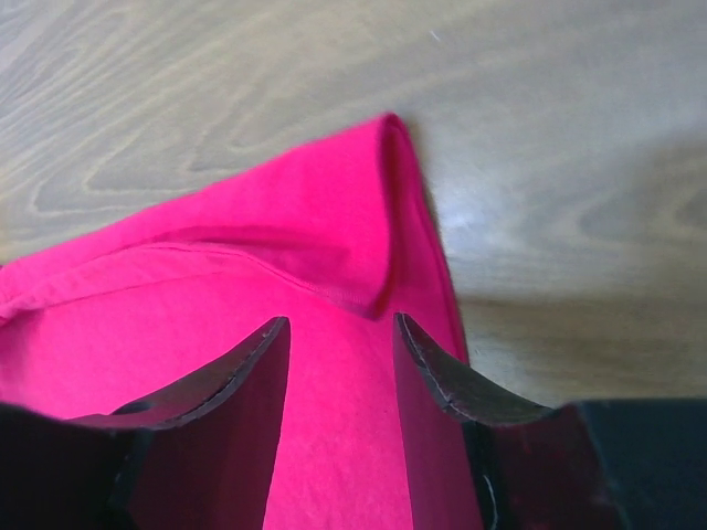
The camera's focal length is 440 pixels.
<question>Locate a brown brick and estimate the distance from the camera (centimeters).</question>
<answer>This image doesn't seem to have a brown brick in it.</answer>
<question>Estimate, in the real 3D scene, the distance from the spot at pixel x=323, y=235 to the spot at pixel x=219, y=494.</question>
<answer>12.4 centimeters.</answer>
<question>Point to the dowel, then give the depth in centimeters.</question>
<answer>I don't see the dowel anywhere in the frame.</answer>
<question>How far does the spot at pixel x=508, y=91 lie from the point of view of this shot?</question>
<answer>14.7 centimeters.</answer>
